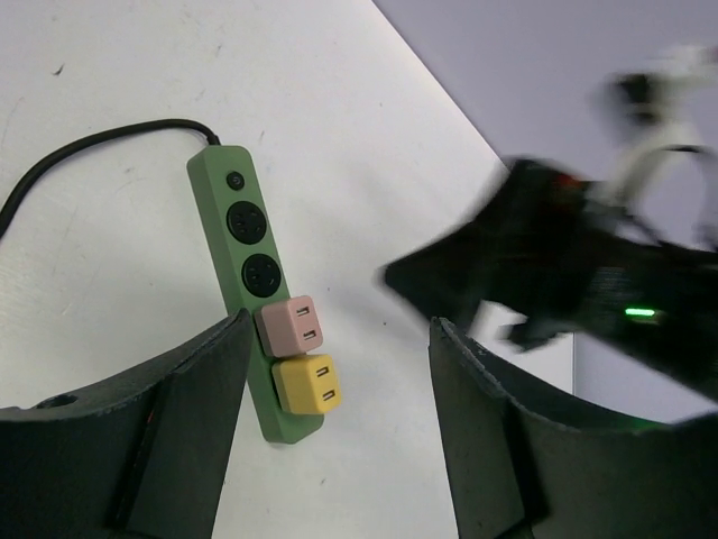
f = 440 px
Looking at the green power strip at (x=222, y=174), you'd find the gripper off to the right in this shot.
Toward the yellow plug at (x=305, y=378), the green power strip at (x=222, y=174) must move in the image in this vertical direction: down.
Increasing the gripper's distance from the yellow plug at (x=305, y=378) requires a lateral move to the right.
